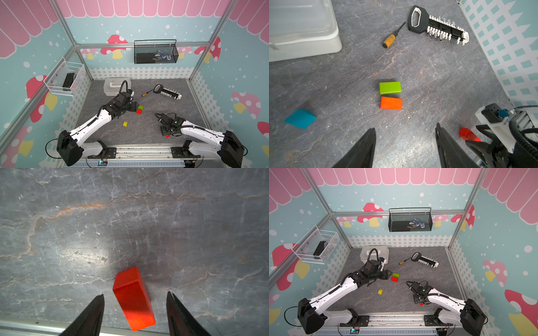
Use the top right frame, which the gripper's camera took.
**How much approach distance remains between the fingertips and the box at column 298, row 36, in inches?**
5.5 in.

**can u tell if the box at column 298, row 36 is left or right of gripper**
Left.

